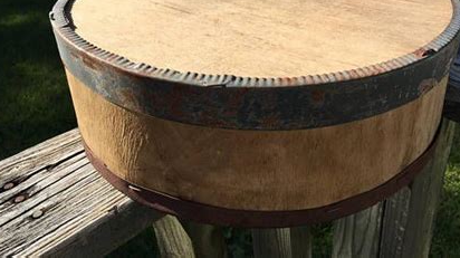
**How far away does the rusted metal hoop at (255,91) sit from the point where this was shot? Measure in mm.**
Around 756 mm

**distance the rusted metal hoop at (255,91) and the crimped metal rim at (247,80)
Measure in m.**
Around 0.013 m

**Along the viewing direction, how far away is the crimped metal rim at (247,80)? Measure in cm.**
Around 76.3 cm

